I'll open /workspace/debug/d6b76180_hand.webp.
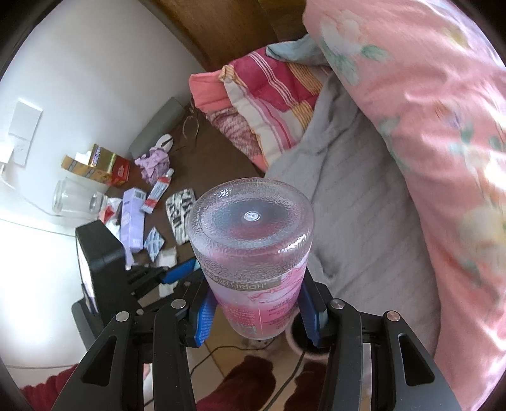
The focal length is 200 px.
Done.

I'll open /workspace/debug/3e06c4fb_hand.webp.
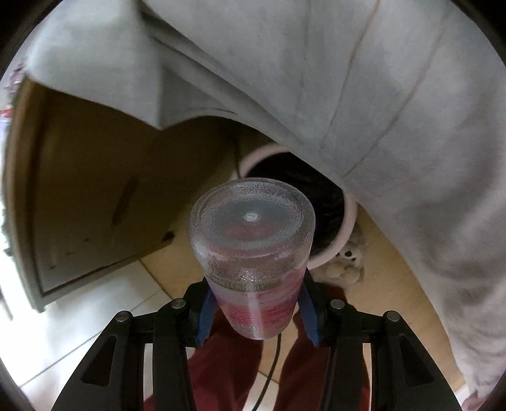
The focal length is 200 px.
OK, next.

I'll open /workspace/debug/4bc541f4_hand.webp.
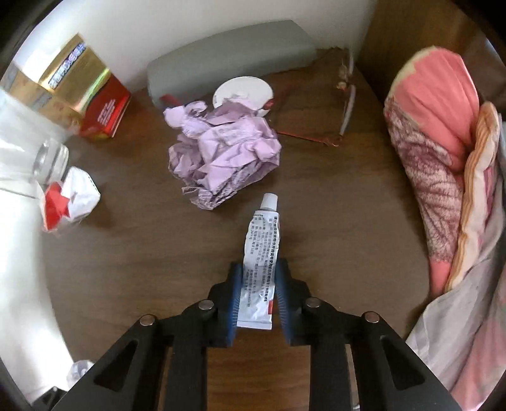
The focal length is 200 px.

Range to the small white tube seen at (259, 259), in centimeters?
11.8 cm

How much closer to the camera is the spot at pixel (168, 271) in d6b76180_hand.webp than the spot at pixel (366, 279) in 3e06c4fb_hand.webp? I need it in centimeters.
20.3 cm

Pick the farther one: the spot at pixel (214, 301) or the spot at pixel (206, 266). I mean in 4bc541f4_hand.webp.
the spot at pixel (206, 266)

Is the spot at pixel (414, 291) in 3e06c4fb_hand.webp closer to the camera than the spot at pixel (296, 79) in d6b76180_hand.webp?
nope

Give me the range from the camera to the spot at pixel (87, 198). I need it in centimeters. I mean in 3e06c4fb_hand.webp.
16.4 cm

